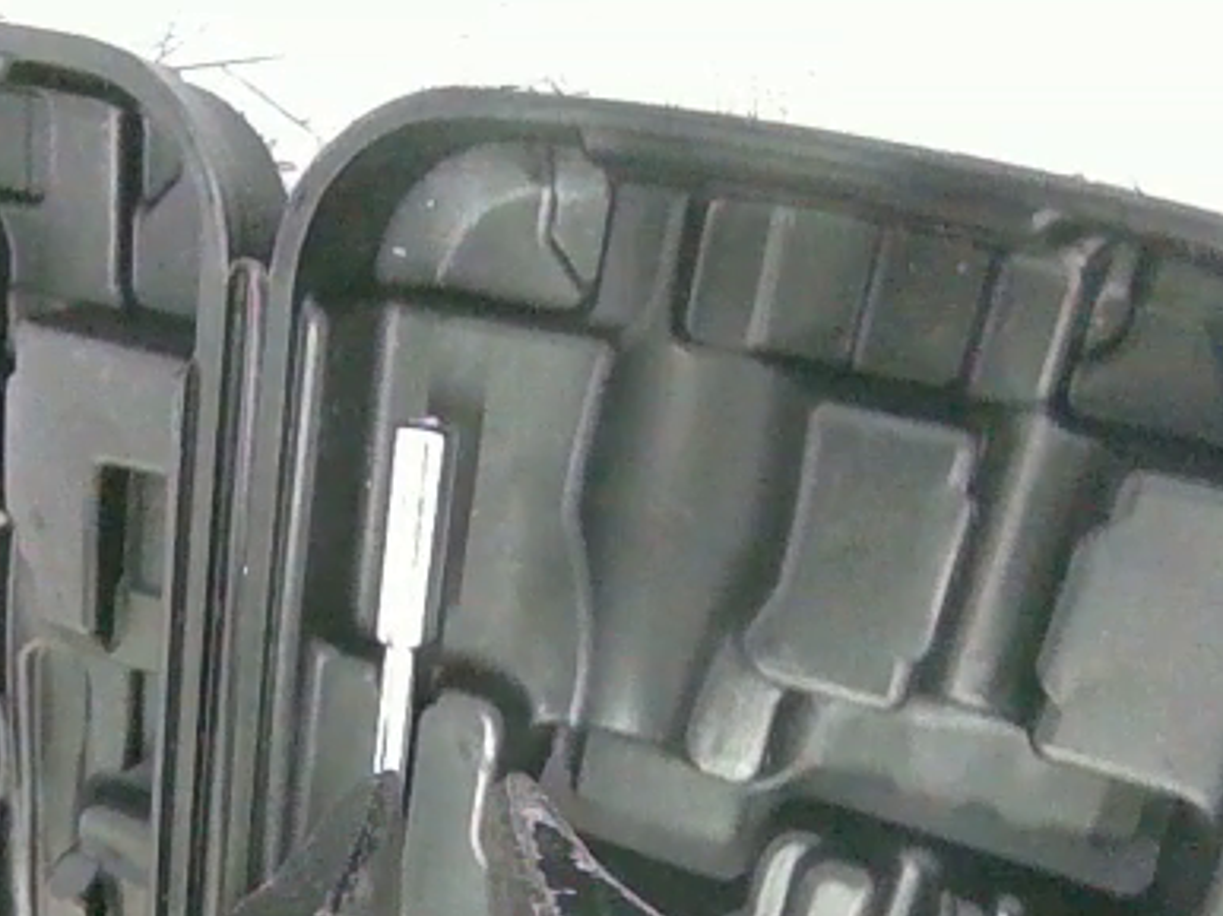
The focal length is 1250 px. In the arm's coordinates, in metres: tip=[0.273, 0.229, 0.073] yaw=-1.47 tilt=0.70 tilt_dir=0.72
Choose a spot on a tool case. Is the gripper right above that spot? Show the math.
Tool case: at (933, 518)
Going straight down, the gripper lands at: (583, 677)
Error right in the image ≈ 0.048 m
Error up in the image ≈ 0.030 m
Image right, in the arm's axes = (cos(yaw), sin(yaw)) = (cos(-1.47), sin(-1.47)) = (0.101, -0.995)
Image up, in the arm's axes = (-sin(yaw), cos(yaw)) = (0.995, 0.101)
Move = error right × image right + error up × image up = 0.048 × (0.101, -0.995) + 0.030 × (0.995, 0.101) = (0.035, -0.045) m
Goal = tip + move = (0.273, 0.229) + (0.035, -0.045) = (0.308, 0.184) m
Length of the move = √(0.035² + (-0.045)²) = 0.057 m
Lined up (within 0.02 m)? 0.057 ≥ 0.02, so no
